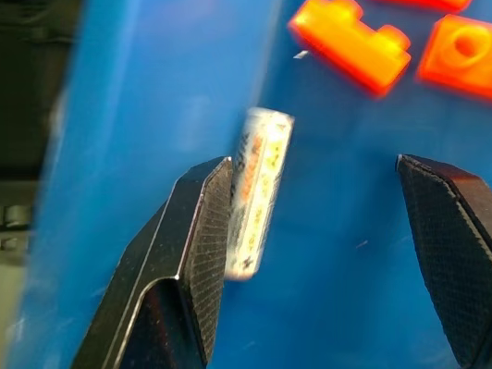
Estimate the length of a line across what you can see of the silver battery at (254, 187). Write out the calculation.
True size ≈ 5.2 cm
Edge pixels: (233, 279), (272, 110)
Size in pixels = √((272 - 233)² + (279 - 110)²) = 173 px
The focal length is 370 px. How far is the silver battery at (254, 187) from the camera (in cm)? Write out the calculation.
Depth = focal length × true size / size in pixels = 370 × 5.2 / 173 = 11.1 cm
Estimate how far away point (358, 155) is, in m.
0.111
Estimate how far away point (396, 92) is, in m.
0.109
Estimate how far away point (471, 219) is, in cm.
6.8
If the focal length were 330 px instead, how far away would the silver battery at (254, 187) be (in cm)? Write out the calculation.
Depth = focal length × true size / size in pixels = 330 × 5.2 / 173 = 9.9 cm
